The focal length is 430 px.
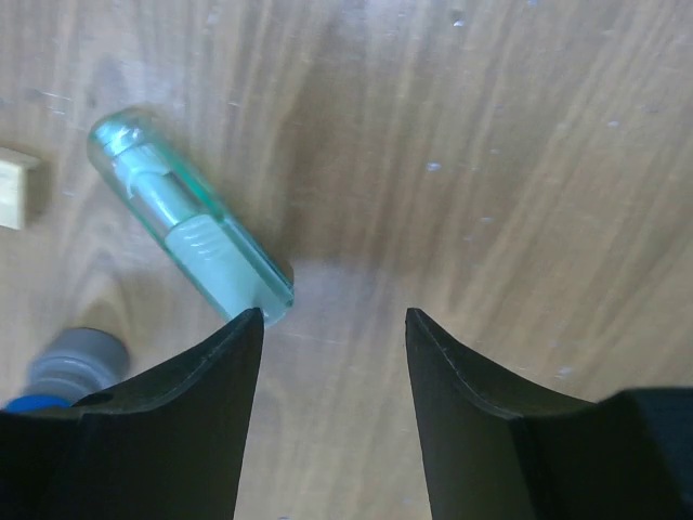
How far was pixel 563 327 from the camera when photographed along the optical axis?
18.7 cm

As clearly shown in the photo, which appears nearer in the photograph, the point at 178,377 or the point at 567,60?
the point at 178,377

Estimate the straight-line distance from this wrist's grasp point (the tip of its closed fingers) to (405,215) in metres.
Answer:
0.046

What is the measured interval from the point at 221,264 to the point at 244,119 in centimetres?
4.8

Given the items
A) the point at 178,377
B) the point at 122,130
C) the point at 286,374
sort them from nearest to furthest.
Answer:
1. the point at 178,377
2. the point at 122,130
3. the point at 286,374

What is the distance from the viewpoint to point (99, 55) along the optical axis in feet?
0.409

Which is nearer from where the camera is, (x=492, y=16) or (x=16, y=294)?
(x=492, y=16)

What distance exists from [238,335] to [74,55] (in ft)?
0.314

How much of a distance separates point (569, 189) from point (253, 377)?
13.1 centimetres

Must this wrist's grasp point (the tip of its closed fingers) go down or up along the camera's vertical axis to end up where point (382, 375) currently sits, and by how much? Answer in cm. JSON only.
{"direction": "down", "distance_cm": 3.1}

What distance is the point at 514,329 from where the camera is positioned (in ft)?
0.608

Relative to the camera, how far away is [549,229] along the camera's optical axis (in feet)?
0.538

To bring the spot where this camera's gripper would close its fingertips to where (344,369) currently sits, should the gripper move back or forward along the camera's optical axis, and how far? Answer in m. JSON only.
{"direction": "forward", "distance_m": 0.038}

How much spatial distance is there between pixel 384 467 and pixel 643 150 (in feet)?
0.605

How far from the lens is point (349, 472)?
21.9 cm

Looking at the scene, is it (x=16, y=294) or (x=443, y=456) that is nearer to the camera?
(x=443, y=456)

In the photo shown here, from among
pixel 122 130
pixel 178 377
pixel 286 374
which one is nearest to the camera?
pixel 178 377

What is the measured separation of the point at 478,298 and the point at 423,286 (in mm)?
24

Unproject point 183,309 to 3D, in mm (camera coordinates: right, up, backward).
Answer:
(-65, -18, -166)

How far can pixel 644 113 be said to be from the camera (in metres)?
0.147

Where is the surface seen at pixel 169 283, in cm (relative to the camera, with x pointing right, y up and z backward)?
(-6.8, -0.8, -16.1)

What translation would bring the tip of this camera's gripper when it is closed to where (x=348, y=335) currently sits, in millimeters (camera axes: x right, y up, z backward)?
(6, -11, -30)

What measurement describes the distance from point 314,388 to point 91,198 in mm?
116

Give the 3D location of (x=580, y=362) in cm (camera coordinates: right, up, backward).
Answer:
(10.9, -4.7, -19.8)

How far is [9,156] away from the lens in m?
0.130

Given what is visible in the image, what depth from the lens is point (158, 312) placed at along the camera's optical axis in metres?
0.166

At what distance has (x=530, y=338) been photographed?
18.8 cm
